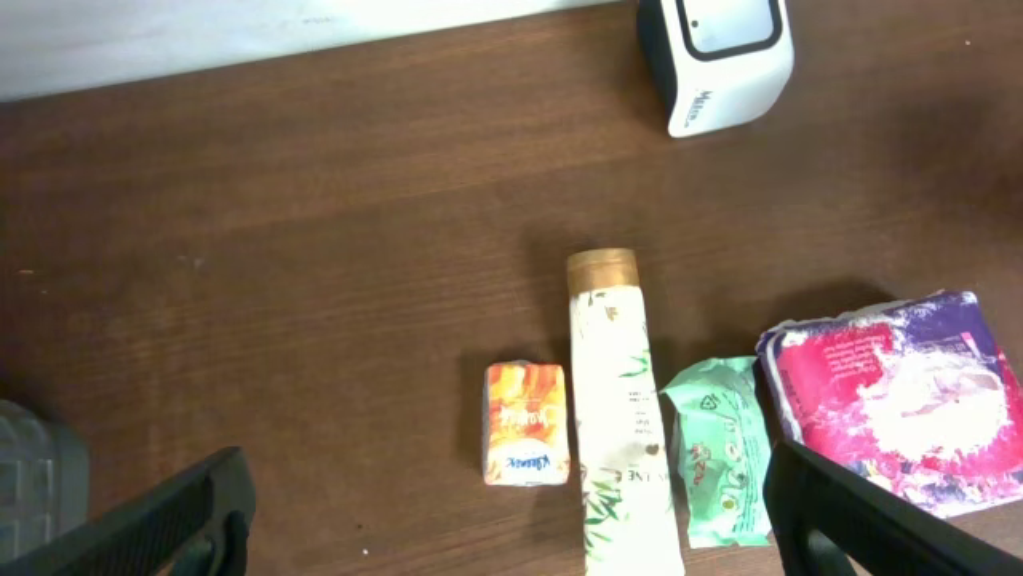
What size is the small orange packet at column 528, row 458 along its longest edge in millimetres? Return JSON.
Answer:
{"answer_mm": 78}
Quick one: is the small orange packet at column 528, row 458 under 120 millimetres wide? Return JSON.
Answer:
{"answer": true}
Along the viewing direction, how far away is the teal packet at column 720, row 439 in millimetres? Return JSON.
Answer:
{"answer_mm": 312}
